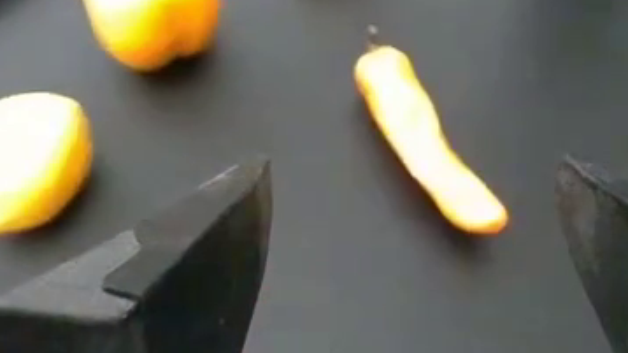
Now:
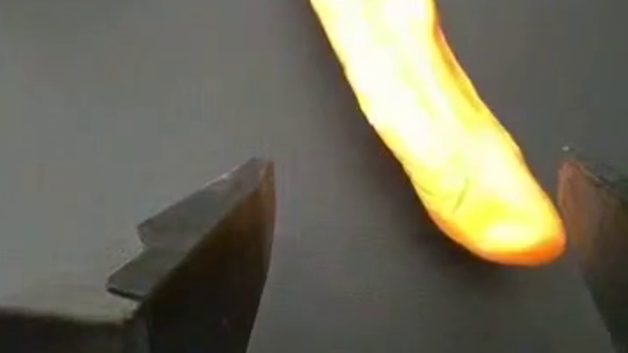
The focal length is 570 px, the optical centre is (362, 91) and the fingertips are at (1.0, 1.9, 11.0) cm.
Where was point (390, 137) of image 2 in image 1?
[422, 179]
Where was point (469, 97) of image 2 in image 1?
[456, 160]
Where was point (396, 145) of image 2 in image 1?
[425, 182]
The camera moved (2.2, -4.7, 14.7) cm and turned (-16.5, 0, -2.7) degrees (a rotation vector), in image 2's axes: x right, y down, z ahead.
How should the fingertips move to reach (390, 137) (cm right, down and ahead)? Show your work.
Match in image 1: (422, 179)
Lens distortion: small
With the camera's turn undone = (422, 179) rotated by (16.5, 0, 2.7) degrees = (421, 16)
Shift in y = 16 − 137 = -121 px
Pixels from centre = 16 − 91 = -75 px
Depth = (focal length × move down − pixels from centre × move ahead) ÷ shift = (570 × (-4.7) − (-75) × 14.7) ÷ (-121) = (-2679 − (-1102.5)) ÷ (-121) = -1576.5 ÷ (-121) = 13.0 cm
Right of the camera = (x − centre x) × depth ÷ focal length = (390 − 362) × 13.0 ÷ 570 = 0.6 cm
Down from the camera = (y − centre y) × depth ÷ focal length = (137 − 91) × 13.0 ÷ 570 = 1.0 cm
From the fingertips = (right, down, depth) − fingertips = (0.6, 1.0, 13.0) − (1.0, 1.9, 11.0) = (-0.4, -0.9, 2.0) cm
Would closing now pinch that exact spot? no
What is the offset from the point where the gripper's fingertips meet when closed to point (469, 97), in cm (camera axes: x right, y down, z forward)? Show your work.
Match in image 1: (456, 160)
Lens distortion: small
With the camera's turn undone = (456, 160) rotated by (16.5, 0, 2.7) degrees = (457, -1)
Shift in y = -1 − 97 = -98 px
Pixels from centre = -1 − 91 = -92 px
Depth = (focal length × move down − pixels from centre × move ahead) ÷ shift = (570 × (-4.7) − (-92) × 14.7) ÷ (-98) = (-2679 − (-1352.4)) ÷ (-98) = -1326.6 ÷ (-98) = 13.5 cm
Right of the camera = (x − centre x) × depth ÷ focal length = (469 − 362) × 13.5 ÷ 570 = 2.5 cm
Down from the camera = (y − centre y) × depth ÷ focal length = (97 − 91) × 13.5 ÷ 570 = 0.1 cm
From the fingertips = (right, down, depth) − fingertips = (2.5, 0.1, 13.5) − (1.0, 1.9, 11.0) = (1.5, -1.8, 2.5) cm
Would closing now pinch that exact spot? no
